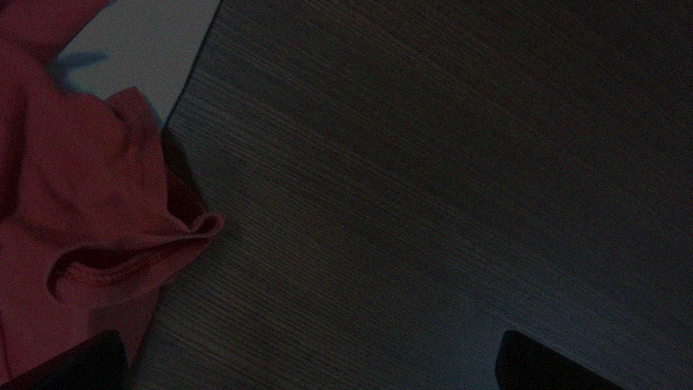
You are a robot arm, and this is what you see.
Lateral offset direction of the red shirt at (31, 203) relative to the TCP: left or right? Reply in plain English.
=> Going by the photo, left.
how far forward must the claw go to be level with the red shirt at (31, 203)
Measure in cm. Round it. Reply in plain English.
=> 8 centimetres or so.
